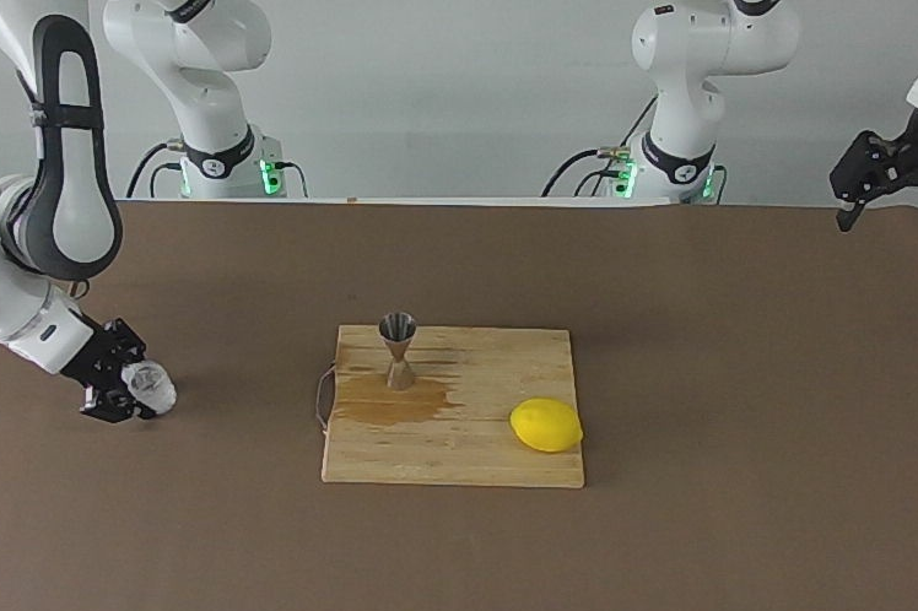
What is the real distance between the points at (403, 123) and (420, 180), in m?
0.195
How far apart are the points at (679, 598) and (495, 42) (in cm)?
128.9
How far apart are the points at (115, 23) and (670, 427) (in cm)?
98.4
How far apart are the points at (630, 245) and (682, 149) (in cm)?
21.5
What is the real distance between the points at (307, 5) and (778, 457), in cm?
130.5
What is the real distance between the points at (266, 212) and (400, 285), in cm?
27.2
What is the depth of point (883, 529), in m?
0.926
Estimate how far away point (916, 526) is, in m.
0.929
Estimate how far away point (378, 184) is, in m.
2.042
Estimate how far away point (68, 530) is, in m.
0.909
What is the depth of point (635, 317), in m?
1.112
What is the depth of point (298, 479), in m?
0.955
